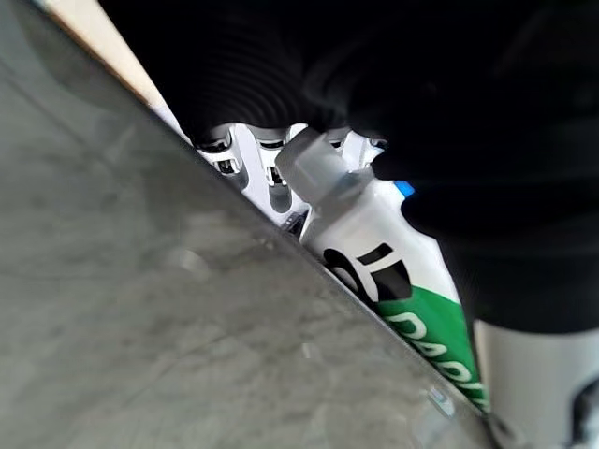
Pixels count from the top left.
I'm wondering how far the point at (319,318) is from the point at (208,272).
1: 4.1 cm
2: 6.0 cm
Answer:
1
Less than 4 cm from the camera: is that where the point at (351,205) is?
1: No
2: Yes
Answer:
1
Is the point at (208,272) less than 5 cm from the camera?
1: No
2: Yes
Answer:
1
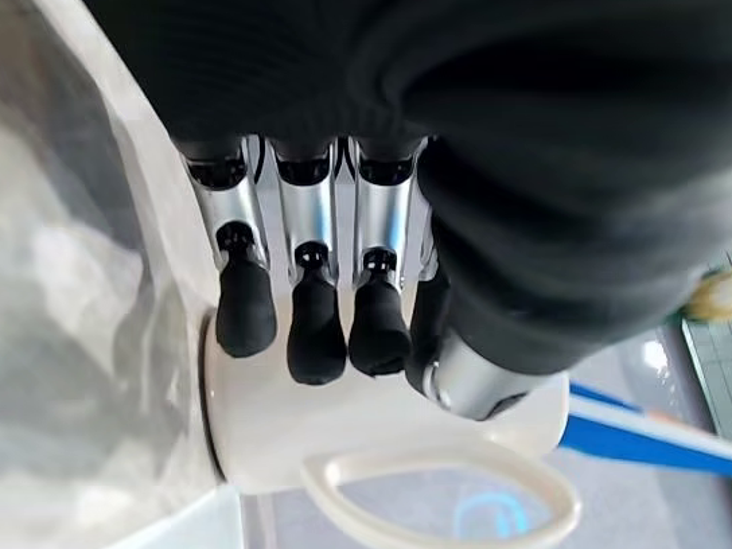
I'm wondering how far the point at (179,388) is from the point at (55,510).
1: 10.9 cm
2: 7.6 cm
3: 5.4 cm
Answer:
2
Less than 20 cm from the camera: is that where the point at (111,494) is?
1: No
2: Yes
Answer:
2
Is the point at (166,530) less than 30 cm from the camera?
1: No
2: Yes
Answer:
2
